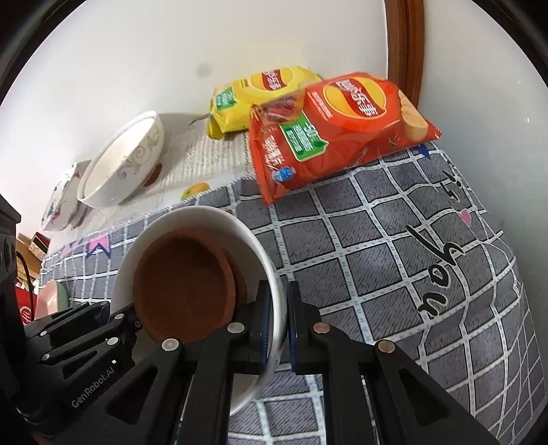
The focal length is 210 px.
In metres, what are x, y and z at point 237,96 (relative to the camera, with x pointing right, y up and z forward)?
(-0.049, 0.164, 0.214)

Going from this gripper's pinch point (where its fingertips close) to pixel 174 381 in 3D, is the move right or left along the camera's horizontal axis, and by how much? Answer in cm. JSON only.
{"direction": "left", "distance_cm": 3.4}

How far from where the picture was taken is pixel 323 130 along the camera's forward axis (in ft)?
0.49

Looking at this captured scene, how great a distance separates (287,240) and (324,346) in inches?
3.88

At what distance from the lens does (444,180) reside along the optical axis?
154mm

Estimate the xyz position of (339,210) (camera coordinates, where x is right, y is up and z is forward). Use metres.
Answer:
(0.051, 0.018, 0.167)

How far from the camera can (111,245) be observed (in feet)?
0.70

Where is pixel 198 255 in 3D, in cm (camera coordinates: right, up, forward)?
(-4.7, -1.4, 12.0)

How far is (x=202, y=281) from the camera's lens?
0.388ft

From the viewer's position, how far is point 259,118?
0.17 meters

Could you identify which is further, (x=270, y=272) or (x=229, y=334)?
(x=270, y=272)

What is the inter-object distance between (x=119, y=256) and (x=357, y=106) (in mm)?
296

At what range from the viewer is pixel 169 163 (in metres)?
0.26

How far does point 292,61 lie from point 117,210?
1.164ft

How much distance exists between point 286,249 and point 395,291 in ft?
0.28

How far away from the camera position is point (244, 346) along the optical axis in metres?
0.07

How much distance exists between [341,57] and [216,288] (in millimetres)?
381

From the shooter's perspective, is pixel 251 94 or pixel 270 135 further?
pixel 251 94

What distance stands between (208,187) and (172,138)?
175 mm

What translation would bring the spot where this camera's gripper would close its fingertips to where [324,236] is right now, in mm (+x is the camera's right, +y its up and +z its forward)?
(34, 34, 24)

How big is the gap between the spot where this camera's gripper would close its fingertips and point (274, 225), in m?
0.06

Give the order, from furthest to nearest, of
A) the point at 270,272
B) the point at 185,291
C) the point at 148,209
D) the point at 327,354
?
the point at 148,209 → the point at 185,291 → the point at 270,272 → the point at 327,354

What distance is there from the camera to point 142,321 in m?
0.10

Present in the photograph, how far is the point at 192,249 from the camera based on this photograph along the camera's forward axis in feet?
0.40

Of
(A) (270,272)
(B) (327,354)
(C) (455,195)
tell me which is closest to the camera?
(B) (327,354)

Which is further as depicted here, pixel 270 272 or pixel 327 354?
pixel 270 272

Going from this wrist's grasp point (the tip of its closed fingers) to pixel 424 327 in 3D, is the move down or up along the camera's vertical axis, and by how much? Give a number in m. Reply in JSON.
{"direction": "down", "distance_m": 0.022}
